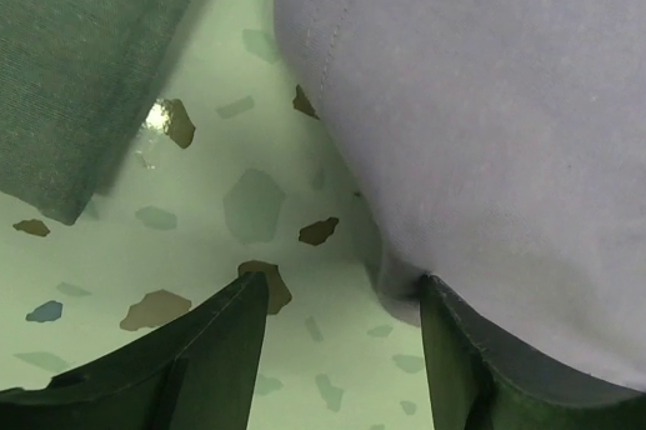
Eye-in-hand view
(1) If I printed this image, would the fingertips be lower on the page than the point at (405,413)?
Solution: No
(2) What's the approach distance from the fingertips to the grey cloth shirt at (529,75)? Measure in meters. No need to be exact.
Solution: 0.05 m
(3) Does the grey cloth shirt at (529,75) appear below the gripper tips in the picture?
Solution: No
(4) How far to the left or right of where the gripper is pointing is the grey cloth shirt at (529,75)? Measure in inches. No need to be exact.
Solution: Right: 2 in
